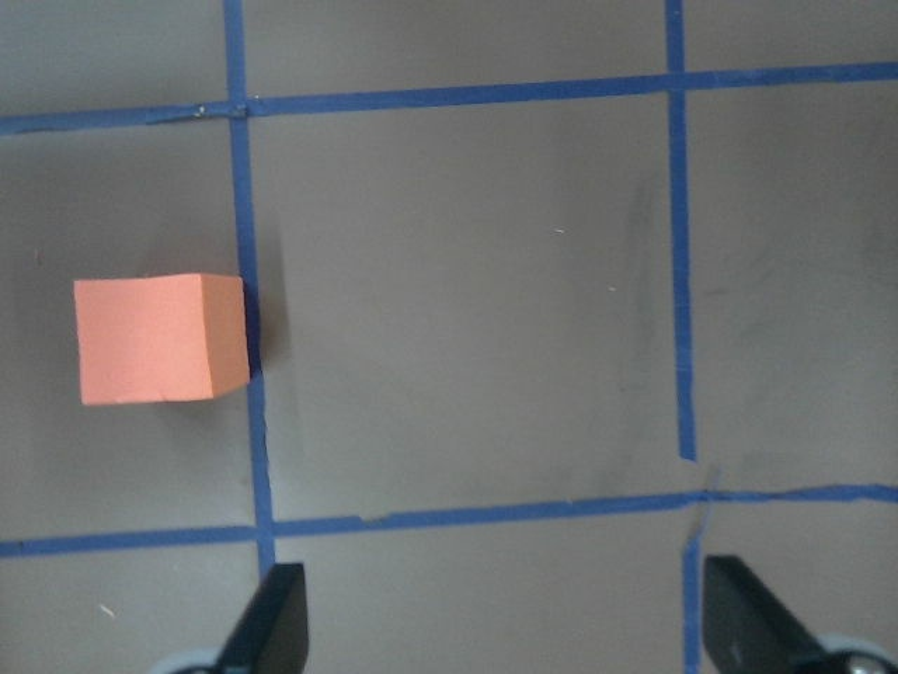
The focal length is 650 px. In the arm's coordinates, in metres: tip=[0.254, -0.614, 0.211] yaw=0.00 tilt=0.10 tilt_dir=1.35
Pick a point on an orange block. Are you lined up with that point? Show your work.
Orange block: at (163, 337)
Where the gripper would land: (467, 440)
Offset right in the picture: about -0.145 m
Offset up in the picture: about 0.061 m
Picture right, in the arm's axes = (cos(yaw), sin(yaw)) = (cos(0.00), sin(0.00)) = (1.000, 0.000)
Picture up, in the arm's axes = (-sin(yaw), cos(yaw)) = (0.000, 1.000)
Move = offset right * picture right + offset up * picture up = -0.145 * (1.000, 0.000) + 0.061 * (0.000, 1.000) = (-0.145, 0.061) m
Target = tip + move = (0.254, -0.614) + (-0.145, 0.061) = (0.109, -0.553) m
Distance to move = sqrt((-0.145)^2 + 0.061^2) = 0.157 m
Lined up (within 0.02 m)? 0.157 >= 0.02, so no
